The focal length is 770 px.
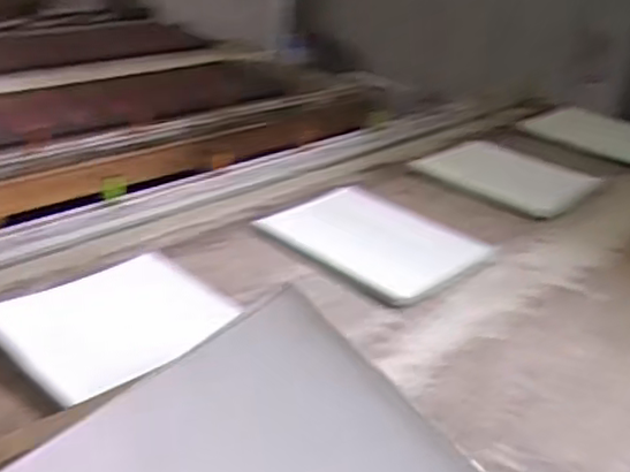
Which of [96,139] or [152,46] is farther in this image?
[152,46]

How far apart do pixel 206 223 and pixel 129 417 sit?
27.94 inches

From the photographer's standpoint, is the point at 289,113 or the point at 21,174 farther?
the point at 289,113

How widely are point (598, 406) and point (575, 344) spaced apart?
0.100 meters

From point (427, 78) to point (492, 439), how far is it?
4.991ft

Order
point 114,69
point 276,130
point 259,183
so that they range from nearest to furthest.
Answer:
point 259,183
point 276,130
point 114,69

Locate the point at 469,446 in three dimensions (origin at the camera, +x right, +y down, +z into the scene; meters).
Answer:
(0.146, 0.199, 0.729)

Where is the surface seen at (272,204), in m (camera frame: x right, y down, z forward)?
(-0.064, -0.047, 1.153)

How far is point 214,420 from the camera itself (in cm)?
39.4

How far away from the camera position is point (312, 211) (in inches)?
44.76

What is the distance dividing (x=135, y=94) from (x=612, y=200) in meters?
1.048

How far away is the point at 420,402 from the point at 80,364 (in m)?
0.343

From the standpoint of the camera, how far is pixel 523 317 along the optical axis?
37.04 inches

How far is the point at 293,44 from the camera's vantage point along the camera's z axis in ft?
8.598

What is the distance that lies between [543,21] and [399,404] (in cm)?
162.3

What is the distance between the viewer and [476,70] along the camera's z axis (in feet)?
6.442

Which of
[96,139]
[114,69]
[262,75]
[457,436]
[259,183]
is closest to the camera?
[457,436]

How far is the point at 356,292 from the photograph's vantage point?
0.948 metres

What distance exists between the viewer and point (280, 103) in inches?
65.99

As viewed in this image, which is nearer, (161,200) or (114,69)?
(161,200)

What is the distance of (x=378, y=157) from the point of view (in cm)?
136.1

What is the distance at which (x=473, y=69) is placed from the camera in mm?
1975

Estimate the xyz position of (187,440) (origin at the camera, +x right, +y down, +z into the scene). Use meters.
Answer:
(-0.064, 0.102, 0.385)
